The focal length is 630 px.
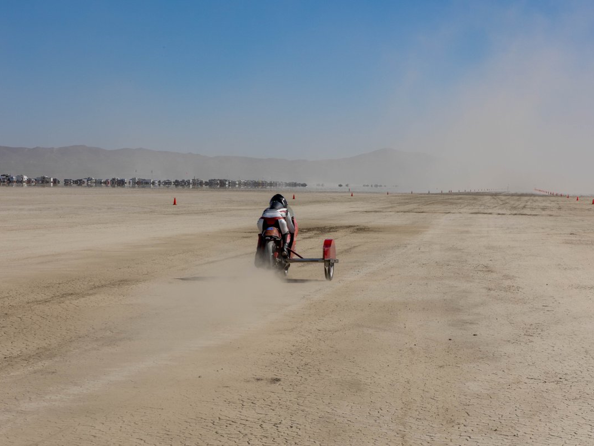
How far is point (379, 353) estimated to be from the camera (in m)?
6.98

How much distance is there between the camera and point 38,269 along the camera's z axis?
1344 cm

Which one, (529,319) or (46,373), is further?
(529,319)

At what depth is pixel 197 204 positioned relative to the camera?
158 feet

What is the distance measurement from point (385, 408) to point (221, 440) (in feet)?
4.81

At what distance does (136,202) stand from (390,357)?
46.0 meters

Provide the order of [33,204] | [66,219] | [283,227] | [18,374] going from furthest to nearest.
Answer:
[33,204], [66,219], [283,227], [18,374]

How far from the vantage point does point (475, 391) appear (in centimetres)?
573

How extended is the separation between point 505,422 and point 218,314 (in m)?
4.96

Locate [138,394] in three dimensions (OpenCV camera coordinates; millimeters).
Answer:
(-1403, 1520, 5551)

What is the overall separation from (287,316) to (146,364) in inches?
110

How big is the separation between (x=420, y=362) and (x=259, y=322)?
2652mm

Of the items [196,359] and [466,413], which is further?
[196,359]

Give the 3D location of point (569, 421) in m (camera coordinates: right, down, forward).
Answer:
(2.19, 1.59, 4.99)

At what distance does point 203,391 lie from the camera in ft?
18.6

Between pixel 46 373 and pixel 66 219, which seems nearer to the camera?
pixel 46 373

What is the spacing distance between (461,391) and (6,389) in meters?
4.14

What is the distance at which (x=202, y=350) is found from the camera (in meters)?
7.06

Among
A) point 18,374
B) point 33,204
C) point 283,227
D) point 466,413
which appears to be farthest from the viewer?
point 33,204

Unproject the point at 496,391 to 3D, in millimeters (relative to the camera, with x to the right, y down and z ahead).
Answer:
(1842, 1547, 5737)

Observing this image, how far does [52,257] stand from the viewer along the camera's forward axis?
50.6 feet

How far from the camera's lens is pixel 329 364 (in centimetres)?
653

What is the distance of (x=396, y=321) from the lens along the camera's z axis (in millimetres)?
8607
